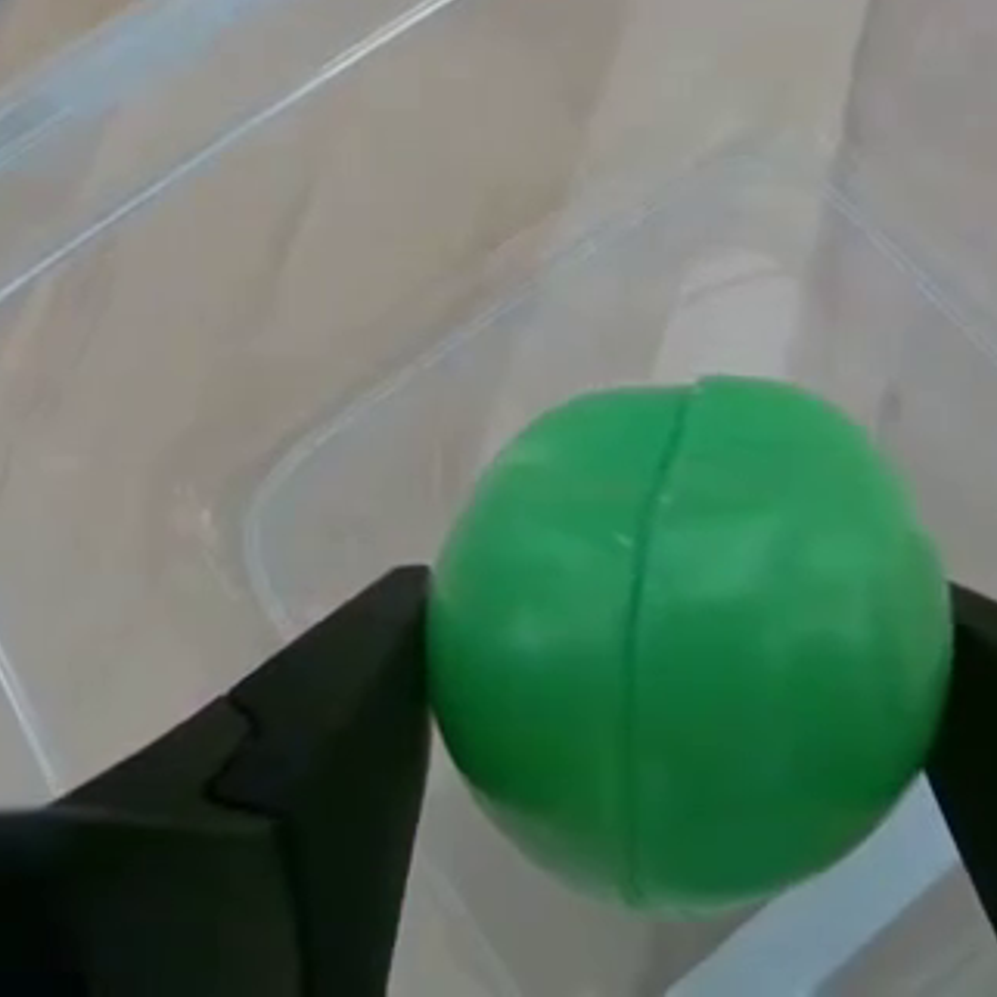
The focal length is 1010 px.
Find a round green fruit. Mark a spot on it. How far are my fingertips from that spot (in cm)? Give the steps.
Where the fingertips would meet: pixel (658, 618), depth ≈ 10.9 cm
Round green fruit: pixel (684, 641), depth ≈ 7.7 cm
Ahead = object depth − fingertip depth = 7.7 − 10.9 = -3.2 cm
Right of the fingertips ≈ -0.1 cm
Down from the fingertips ≈ -0.4 cm
Straight-line distance = √(ahead² + right² + down²) = √((-3.2)² + (-0.1)² + (-0.4)²) = 3.2 cm
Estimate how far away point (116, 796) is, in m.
0.060
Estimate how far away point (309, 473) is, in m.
0.170
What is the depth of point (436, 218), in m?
0.184
